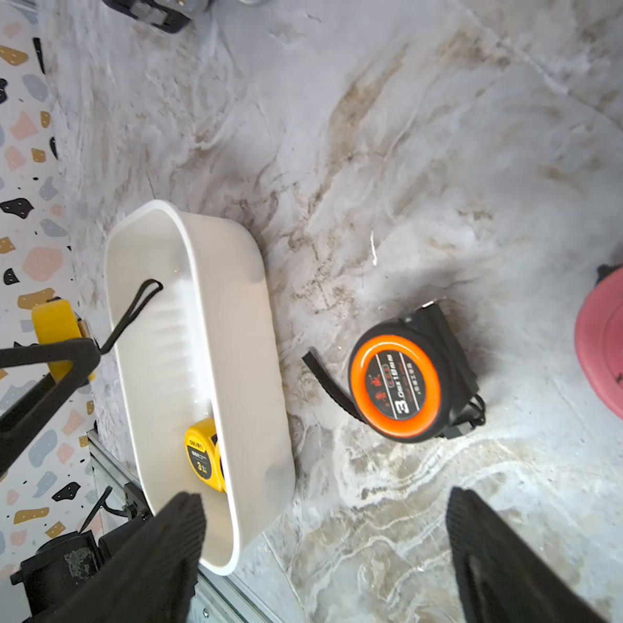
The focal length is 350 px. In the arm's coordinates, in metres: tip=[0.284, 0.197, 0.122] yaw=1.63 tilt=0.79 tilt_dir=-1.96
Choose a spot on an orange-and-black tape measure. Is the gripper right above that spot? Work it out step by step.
Orange-and-black tape measure: pixel (411, 379)
Where the gripper would land: (444, 417)
Gap right in the image ≈ -0.015 m
Gap up in the image ≈ 0.013 m
Image right, in the arm's axes = (cos(yaw), sin(yaw)) = (cos(1.63), sin(1.63)) = (-0.059, 0.998)
Image up, in the arm's axes = (-sin(yaw), cos(yaw)) = (-0.998, -0.059)
Move = gap right × image right + gap up × image up = -0.015 × (-0.059, 0.998) + 0.013 × (-0.998, -0.059) = (-0.012, -0.016) m
Target = tip + move = (0.284, 0.197) + (-0.012, -0.016) = (0.272, 0.181) m
Length of the move = √((-0.012)² + (-0.016)²) = 0.02000 m
Lined up (within 0.02 m)? 0.02000 ≥ 0.02, so no
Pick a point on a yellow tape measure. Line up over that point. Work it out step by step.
Yellow tape measure: pixel (200, 437)
Where the gripper would land: (444, 417)
Gap right in the image ≈ -0.218 m
Gap up in the image ≈ -0.086 m
Image right, in the arm's axes = (cos(yaw), sin(yaw)) = (cos(1.63), sin(1.63)) = (-0.059, 0.998)
Image up, in the arm's axes = (-sin(yaw), cos(yaw)) = (-0.998, -0.059)
Move = gap right × image right + gap up × image up = -0.218 × (-0.059, 0.998) + (-0.086) × (-0.998, -0.059) = (0.099, -0.212) m
Target = tip + move = (0.284, 0.197) + (0.099, -0.212) = (0.383, -0.015) m
Length of the move = √(0.099² + (-0.212)²) = 0.234 m
Already lined up (within 0.02 m)? 0.234 ≥ 0.02, so no
